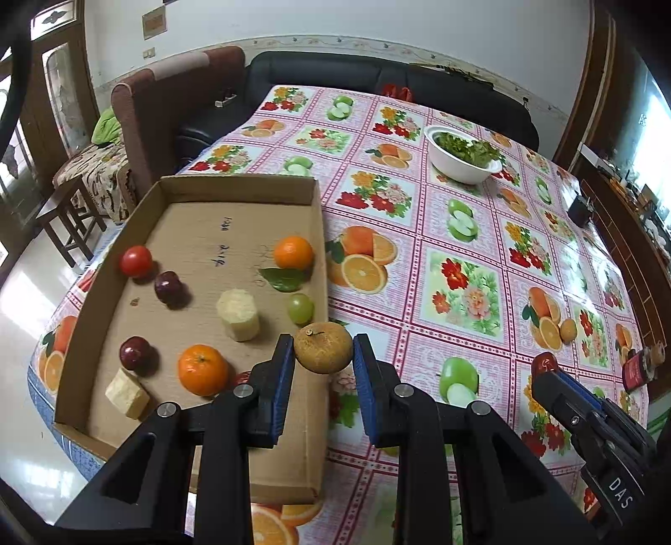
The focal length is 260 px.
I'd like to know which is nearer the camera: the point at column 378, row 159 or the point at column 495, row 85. The point at column 378, row 159, by the look of it.
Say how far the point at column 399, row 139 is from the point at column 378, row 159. Roughly 10 centimeters in a straight line.
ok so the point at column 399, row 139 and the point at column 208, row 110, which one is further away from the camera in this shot Farther: the point at column 208, row 110
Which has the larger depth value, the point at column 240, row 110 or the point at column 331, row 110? The more distant is the point at column 240, row 110.
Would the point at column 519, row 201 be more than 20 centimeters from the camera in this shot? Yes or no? yes
